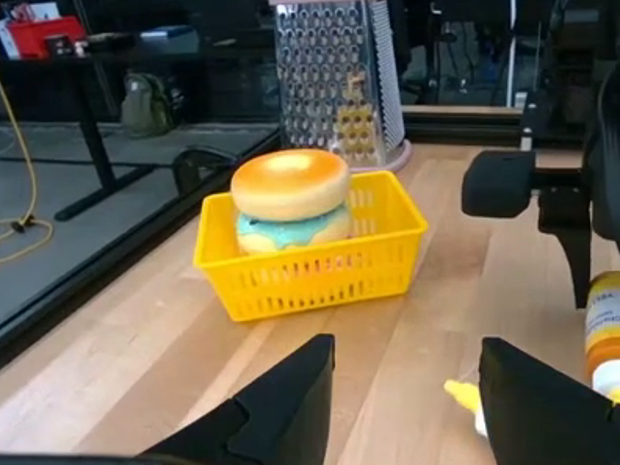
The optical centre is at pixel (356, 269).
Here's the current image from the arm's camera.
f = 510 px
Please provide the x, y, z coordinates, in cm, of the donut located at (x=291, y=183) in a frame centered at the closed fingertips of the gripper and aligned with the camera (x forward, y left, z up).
(21.9, 5.2, 7.5)
